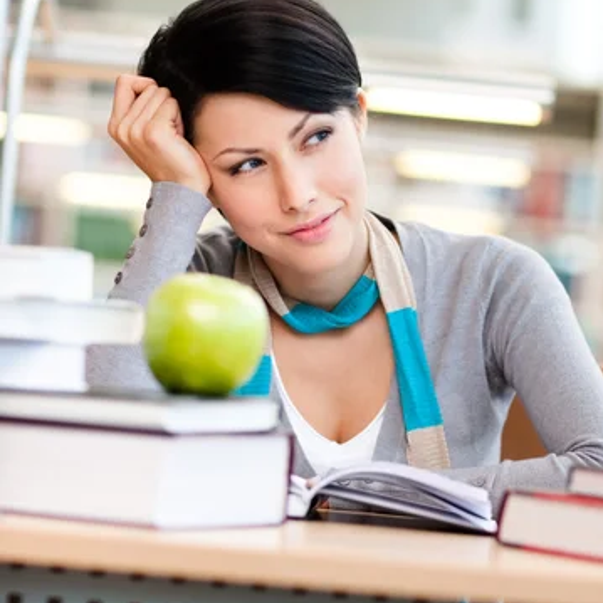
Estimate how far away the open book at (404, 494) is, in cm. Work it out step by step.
Endpoints: (288, 488), (491, 505)
Physical size ≈ 13.6 cm
Size in the image = √((491 − 288)² + (505 − 488)²) = 204 px
Focal length ≈ 2320 px
Depth = focal length × physical size / size in the image = 2320 × 13.6 / 204 = 154.7 cm
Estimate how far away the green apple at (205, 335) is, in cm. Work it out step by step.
Endpoints: (142, 335), (269, 335)
Physical size ≈ 7.8 cm
Size in the image = 269 − 142 = 127 px
Depth = focal length × physical size / size in the image = 2320 × 7.8 / 127 = 142.5 cm
